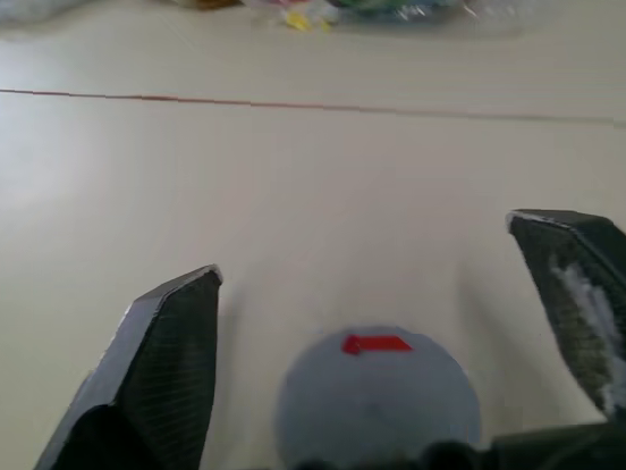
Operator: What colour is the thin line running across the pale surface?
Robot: Reddish brown
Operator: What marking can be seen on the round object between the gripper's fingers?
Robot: A small red arrow-like mark
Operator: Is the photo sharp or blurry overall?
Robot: Blurry
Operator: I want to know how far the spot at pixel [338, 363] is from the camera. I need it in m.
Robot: Looking through the camera, the spot at pixel [338, 363] is about 0.094 m away.
